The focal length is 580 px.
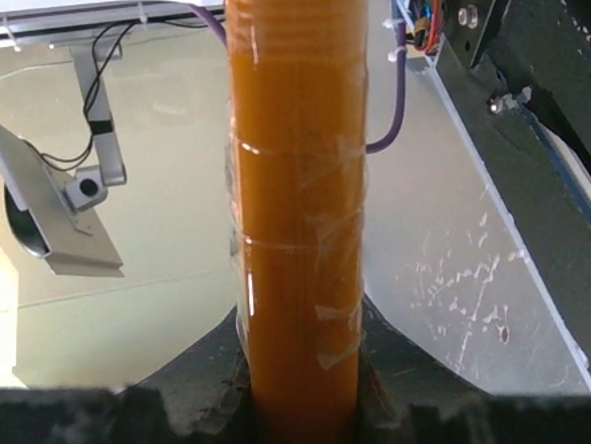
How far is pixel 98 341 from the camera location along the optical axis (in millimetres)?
1771

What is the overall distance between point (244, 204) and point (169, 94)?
1.32 metres

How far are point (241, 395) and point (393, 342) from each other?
0.101 ft

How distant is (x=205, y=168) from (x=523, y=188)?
1.20m

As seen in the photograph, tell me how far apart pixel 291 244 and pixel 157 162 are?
1404 mm

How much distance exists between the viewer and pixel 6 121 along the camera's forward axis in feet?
2.60

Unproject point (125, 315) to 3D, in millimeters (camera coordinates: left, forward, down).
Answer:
(505, 1725, 278)

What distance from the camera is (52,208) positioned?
2.270 ft

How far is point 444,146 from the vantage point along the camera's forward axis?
0.43m

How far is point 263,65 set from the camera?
6.3 centimetres

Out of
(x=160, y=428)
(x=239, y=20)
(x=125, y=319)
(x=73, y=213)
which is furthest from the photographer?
(x=125, y=319)

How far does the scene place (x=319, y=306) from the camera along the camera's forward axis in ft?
0.24

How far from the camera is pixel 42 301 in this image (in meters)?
1.61

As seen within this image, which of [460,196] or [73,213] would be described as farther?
[73,213]

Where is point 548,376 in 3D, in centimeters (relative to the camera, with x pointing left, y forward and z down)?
(-14.7, 33.1, 8.9)

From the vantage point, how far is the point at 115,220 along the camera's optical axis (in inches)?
59.17

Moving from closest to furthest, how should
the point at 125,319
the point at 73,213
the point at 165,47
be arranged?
the point at 73,213
the point at 165,47
the point at 125,319

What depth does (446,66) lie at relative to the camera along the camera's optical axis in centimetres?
39.2

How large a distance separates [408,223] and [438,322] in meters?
0.10

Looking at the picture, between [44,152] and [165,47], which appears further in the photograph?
[165,47]

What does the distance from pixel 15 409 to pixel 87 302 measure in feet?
5.70

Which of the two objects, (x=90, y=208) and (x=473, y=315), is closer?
(x=473, y=315)

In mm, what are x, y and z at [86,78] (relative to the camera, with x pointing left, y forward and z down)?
(269, 745, -185)
